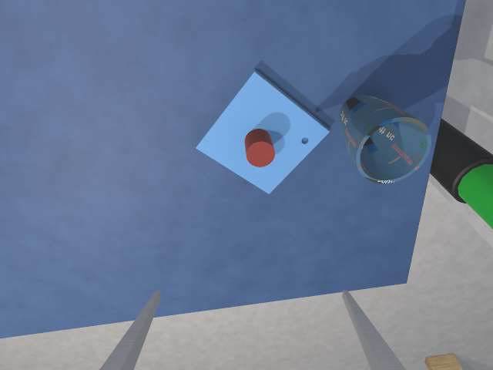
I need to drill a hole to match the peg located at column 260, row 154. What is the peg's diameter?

~4 centimetres

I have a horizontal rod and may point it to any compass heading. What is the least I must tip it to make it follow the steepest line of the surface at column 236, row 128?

~0°

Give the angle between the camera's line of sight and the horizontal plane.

~56°

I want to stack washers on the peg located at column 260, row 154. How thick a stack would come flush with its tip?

~4 centimetres

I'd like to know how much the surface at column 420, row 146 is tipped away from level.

~88°

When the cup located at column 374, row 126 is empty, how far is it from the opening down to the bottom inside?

~11 centimetres

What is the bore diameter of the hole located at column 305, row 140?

~1 centimetre

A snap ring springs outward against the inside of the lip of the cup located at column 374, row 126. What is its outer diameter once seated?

~8 centimetres

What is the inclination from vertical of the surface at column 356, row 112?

~7°

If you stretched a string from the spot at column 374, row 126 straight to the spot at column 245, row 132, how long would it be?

~18 centimetres

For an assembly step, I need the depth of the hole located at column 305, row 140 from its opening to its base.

~1 centimetre

